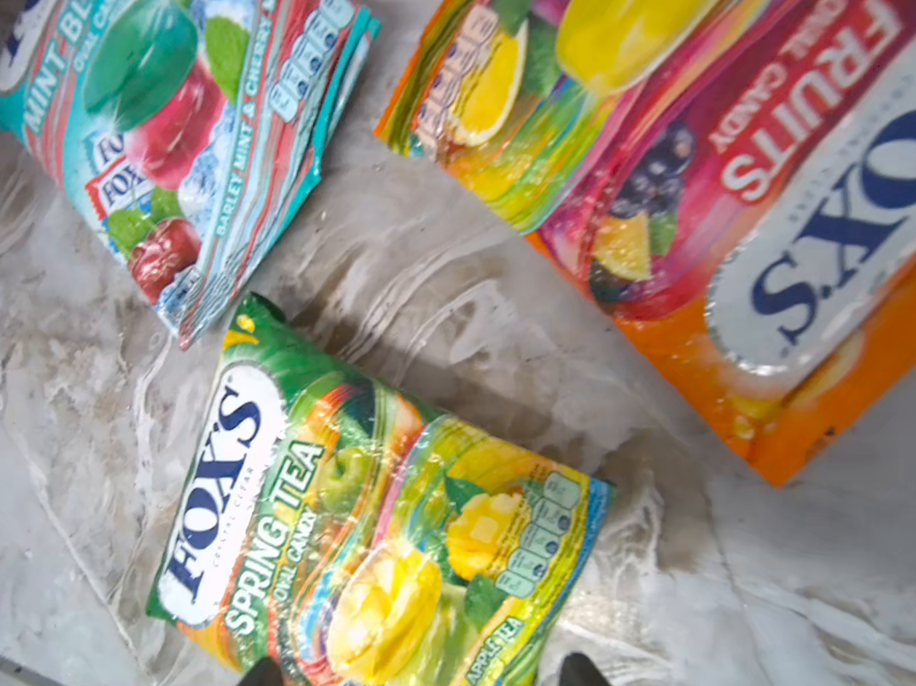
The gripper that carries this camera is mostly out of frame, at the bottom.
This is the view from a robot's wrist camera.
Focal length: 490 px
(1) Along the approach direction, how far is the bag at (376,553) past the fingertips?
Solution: 0.055 meters.
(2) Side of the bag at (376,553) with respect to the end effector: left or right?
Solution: Left.
